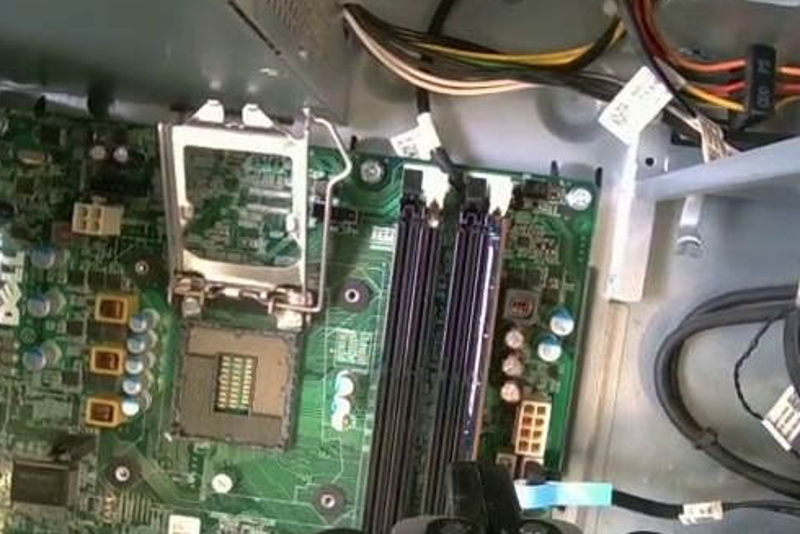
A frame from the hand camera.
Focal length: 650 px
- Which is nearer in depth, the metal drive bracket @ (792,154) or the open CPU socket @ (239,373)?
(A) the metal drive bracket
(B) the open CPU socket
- A
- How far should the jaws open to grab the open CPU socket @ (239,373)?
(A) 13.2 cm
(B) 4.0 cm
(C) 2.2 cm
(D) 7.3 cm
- B
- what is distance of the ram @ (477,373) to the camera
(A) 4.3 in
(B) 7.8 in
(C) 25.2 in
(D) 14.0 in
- B
